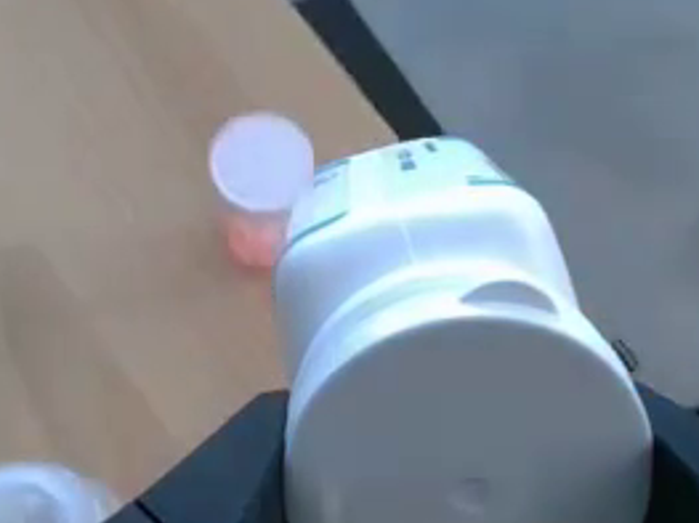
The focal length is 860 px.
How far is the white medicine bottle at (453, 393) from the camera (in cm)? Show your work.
Actual size ≈ 3.4 cm
Edges: (291, 402), (633, 384)
Apparent size = √((633 - 291)² + (402 - 384)²) = 342 px
Distance = focal length · actual size / apparent size = 860 · 3.4 / 342 = 8.5 cm
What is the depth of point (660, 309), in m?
1.335
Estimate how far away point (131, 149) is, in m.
0.277
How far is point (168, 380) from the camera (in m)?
0.260
